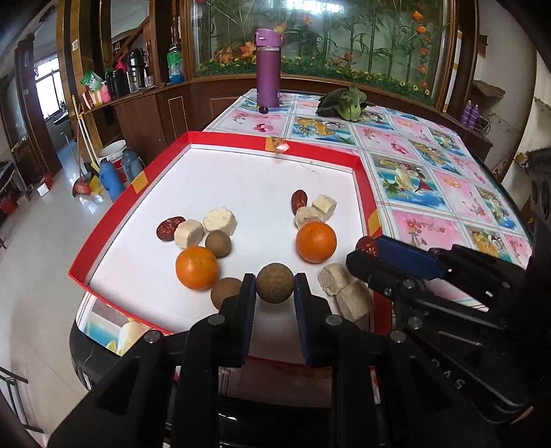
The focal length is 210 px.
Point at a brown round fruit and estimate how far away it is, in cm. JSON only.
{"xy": [274, 279], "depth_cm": 11.1}
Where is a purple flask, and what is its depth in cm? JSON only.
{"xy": [270, 58], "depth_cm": 39.9}
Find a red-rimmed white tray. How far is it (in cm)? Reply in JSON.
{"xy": [205, 171], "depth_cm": 26.1}
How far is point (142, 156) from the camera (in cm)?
138.8
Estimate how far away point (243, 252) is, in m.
0.181
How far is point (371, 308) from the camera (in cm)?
13.2
